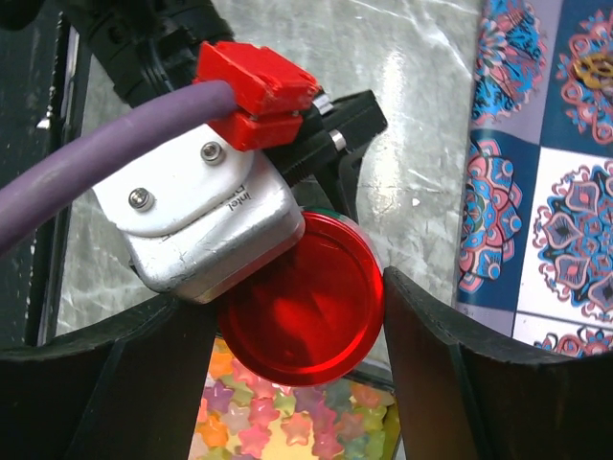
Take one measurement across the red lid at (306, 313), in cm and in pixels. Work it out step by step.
Actual span: about 6.0 cm
Endpoints: (252, 371), (368, 248)
Span in the image = sqrt((368 - 252)^2 + (371 - 248)^2) = 169 px
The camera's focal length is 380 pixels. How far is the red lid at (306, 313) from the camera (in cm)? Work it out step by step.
Distance = focal length * actual span / span in the image = 380 * 6.0 / 169 = 13.5 cm
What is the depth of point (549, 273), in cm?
25.5
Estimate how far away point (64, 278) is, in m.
0.28
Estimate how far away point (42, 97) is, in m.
0.29
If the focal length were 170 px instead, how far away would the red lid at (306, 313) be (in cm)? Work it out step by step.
Distance = focal length * actual span / span in the image = 170 * 6.0 / 169 = 6.0 cm
